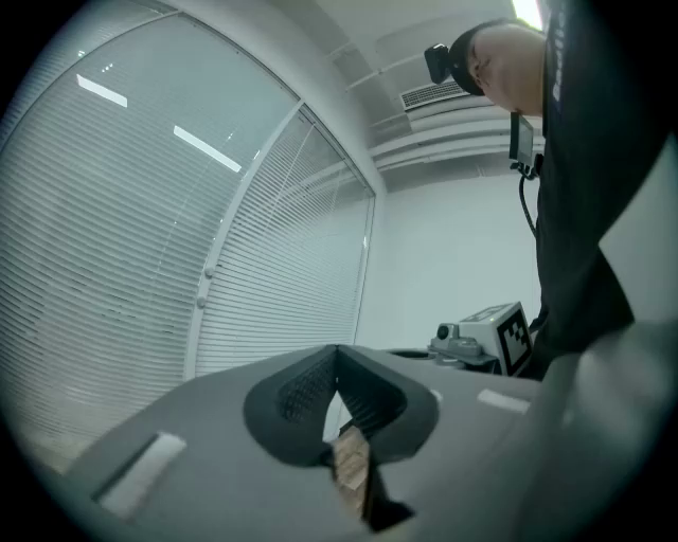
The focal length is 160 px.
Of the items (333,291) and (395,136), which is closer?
(333,291)

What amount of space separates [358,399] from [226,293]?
1.709 feet

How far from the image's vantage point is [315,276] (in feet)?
2.419

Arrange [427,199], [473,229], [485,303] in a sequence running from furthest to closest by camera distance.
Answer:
[427,199]
[473,229]
[485,303]

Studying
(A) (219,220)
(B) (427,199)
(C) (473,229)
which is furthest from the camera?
(B) (427,199)

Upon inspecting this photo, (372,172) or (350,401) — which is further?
(372,172)

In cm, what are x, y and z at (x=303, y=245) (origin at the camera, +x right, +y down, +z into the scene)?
(-15.5, -11.0, 68.6)

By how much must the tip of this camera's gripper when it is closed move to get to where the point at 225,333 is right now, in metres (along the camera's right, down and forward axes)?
(-0.372, 0.152, 0.320)

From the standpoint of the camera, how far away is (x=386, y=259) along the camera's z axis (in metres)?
1.116

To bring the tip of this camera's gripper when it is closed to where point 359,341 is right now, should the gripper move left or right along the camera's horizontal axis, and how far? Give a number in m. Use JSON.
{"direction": "right", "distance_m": 0.125}

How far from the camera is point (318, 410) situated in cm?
8.1

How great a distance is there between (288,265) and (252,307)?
215mm

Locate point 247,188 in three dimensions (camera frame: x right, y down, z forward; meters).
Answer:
(-0.322, -0.286, 0.483)

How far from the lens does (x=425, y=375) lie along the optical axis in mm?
61

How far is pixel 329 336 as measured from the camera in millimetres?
806

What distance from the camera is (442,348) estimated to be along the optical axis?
0.150 meters

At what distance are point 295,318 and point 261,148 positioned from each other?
710 millimetres

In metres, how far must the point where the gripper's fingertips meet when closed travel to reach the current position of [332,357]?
0.019

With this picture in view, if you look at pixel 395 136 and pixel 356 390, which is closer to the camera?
pixel 356 390

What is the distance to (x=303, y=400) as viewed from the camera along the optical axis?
0.068m

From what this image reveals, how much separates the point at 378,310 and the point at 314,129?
1.142 meters

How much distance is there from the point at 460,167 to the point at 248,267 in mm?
1718

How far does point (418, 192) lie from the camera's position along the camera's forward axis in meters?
1.188

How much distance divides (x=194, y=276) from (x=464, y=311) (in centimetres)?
121.0

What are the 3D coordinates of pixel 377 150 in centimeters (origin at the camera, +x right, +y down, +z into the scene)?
(31.4, -96.7, 110.1)

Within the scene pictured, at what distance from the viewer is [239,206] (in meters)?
0.472

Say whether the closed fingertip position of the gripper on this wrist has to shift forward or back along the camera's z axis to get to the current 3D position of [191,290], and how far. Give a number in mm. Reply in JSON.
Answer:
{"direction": "forward", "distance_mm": 260}
